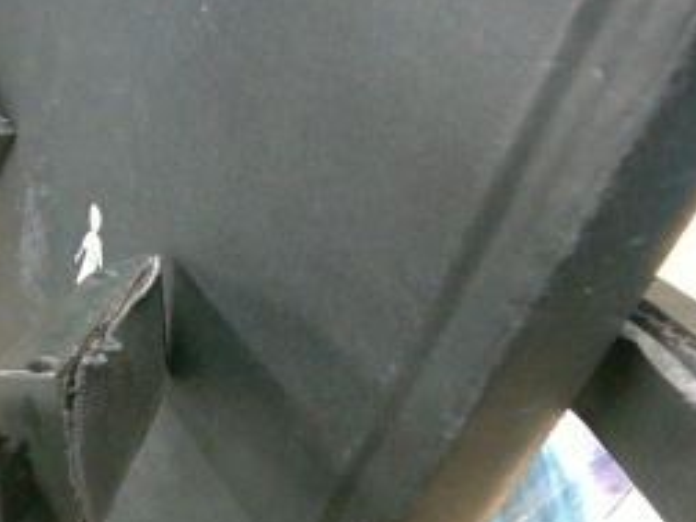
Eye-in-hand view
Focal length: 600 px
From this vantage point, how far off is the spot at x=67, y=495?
Looks like 6.2 centimetres.
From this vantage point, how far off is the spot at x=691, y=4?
Looks like 4.4 centimetres.
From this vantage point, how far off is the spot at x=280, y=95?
Looks like 7.2 centimetres.
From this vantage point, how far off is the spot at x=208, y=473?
Looks like 9.0 centimetres.
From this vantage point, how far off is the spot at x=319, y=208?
Looks like 7.0 centimetres.
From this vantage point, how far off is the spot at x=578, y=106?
Looks like 4.9 centimetres.
